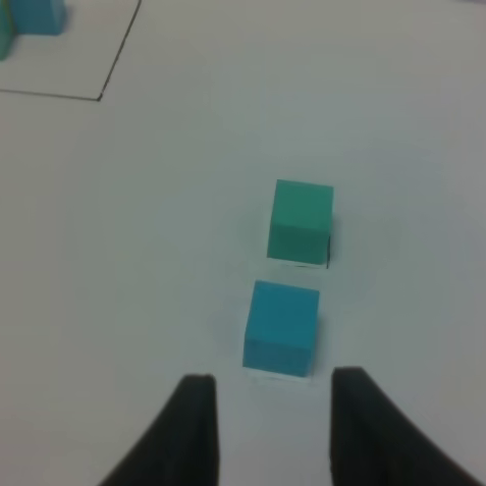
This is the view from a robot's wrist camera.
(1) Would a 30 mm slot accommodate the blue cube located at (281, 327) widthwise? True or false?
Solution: false
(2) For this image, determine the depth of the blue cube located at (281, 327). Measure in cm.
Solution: 36.4 cm
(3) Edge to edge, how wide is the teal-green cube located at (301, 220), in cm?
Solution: 4.0 cm
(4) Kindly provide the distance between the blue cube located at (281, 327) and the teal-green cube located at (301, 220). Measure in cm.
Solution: 8.4 cm
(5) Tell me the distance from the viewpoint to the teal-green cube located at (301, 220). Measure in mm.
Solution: 414 mm
